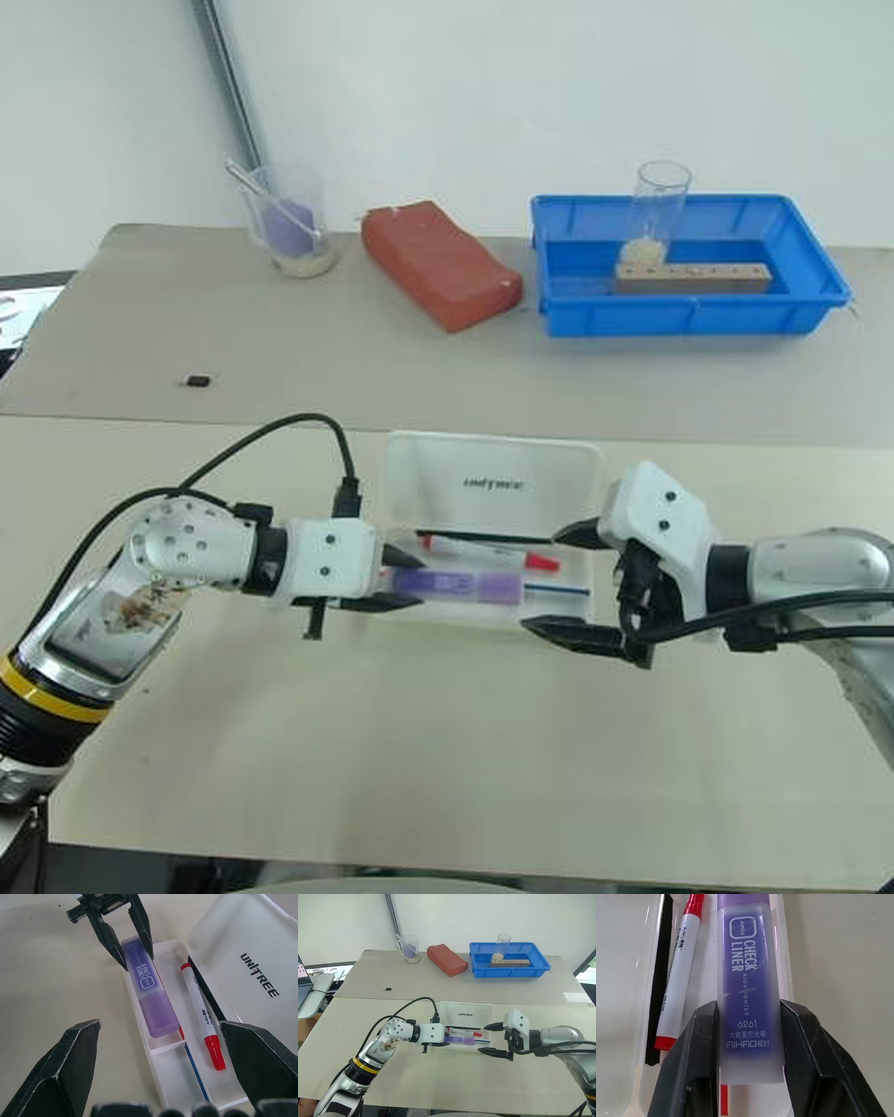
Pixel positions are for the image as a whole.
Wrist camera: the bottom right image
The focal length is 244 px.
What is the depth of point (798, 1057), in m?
0.071
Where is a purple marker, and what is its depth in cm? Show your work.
Location: (746, 972)
Opposite edges: (718, 974), (777, 972)
Apparent span = sqrt((777 - 718)^2 + (974 - 972)^2) = 59 px
Actual span: about 2.2 cm
Distance from the camera = focal length * actual span / apparent span = 244 * 2.2 / 59 = 9.1 cm
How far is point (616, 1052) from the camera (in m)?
0.140
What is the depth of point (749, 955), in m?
0.092
